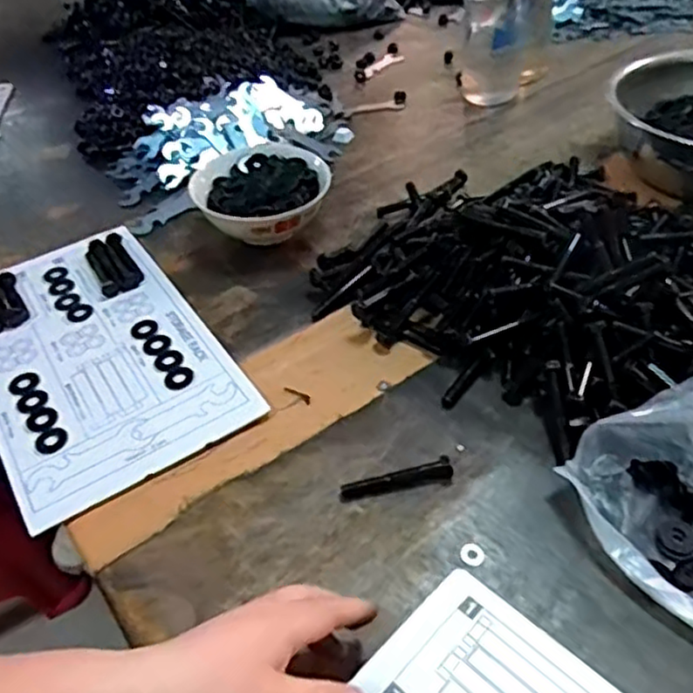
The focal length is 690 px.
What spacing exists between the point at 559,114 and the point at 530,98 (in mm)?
60

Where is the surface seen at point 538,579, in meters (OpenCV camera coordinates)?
(0.122, 0.148, 0.438)

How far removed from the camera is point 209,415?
54.7 centimetres

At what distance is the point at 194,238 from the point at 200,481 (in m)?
0.317

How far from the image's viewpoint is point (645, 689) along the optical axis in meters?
0.397

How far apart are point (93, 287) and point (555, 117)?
608 millimetres

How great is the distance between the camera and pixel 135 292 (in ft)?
2.197

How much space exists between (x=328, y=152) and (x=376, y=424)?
1.434 feet

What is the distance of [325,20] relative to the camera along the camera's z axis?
1.166 m

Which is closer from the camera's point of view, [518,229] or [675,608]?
[675,608]

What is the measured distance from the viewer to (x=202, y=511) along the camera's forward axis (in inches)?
19.19

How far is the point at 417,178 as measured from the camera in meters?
0.806

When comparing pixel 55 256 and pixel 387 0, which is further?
pixel 387 0

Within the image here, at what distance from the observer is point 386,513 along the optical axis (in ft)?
1.569

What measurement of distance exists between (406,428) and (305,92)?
0.610 meters

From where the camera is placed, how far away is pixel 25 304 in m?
0.653

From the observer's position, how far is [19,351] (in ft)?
2.035

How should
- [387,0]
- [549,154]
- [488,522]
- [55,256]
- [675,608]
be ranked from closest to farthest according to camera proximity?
[675,608] → [488,522] → [55,256] → [549,154] → [387,0]

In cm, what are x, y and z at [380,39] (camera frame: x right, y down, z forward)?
(5.5, -50.0, 112.3)

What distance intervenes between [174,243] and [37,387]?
8.85 inches

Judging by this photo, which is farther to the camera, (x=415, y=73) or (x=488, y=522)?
(x=415, y=73)

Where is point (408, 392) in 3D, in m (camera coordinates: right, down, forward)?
(0.050, 0.037, 0.558)

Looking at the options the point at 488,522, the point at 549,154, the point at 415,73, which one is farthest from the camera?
the point at 415,73
